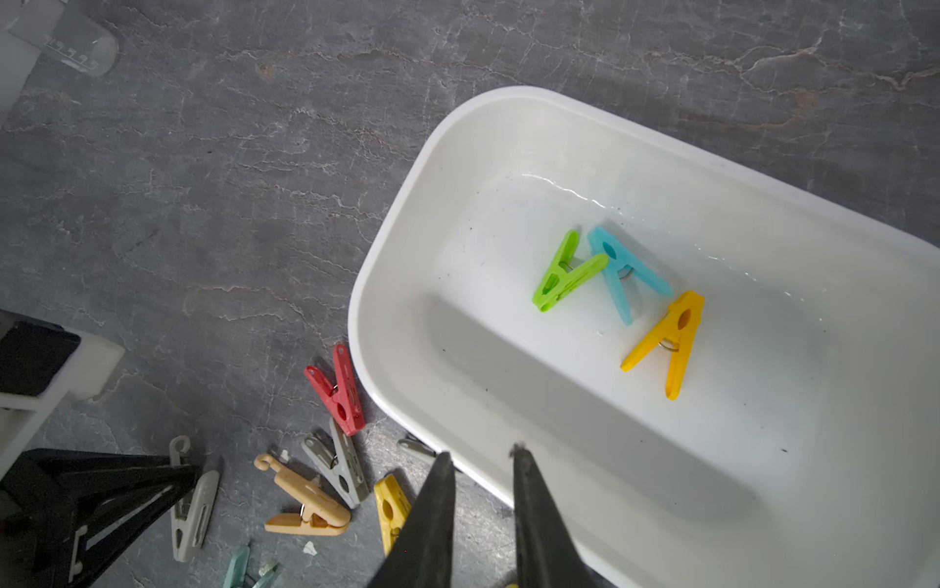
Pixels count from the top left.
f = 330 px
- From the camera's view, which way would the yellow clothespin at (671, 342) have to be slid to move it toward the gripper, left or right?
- left
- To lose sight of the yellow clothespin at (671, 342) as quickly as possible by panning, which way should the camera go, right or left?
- left
